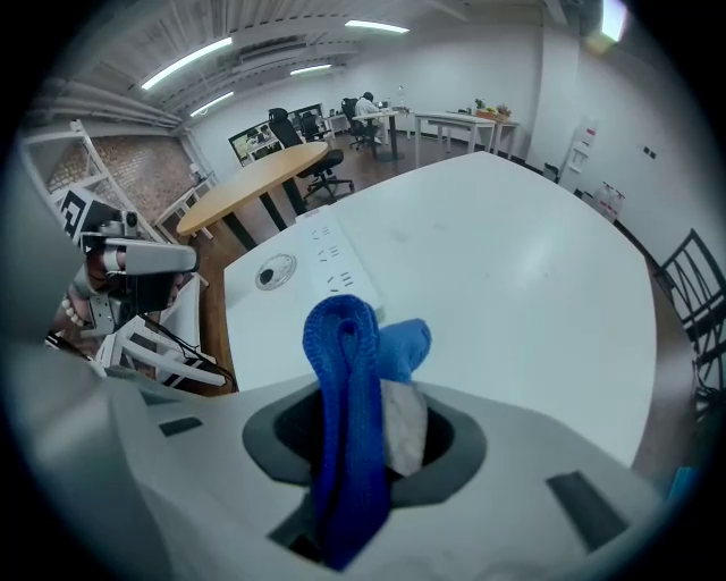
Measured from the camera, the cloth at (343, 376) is 7.4 centimetres away.
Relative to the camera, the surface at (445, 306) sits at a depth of 15.2 centimetres.
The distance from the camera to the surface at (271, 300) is 19.3 centimetres.
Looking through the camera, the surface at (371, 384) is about 6.6 centimetres away.
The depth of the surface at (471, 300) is 15.1 centimetres.
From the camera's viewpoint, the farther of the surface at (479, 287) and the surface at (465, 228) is the surface at (465, 228).
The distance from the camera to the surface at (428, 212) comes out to 23.8 centimetres.
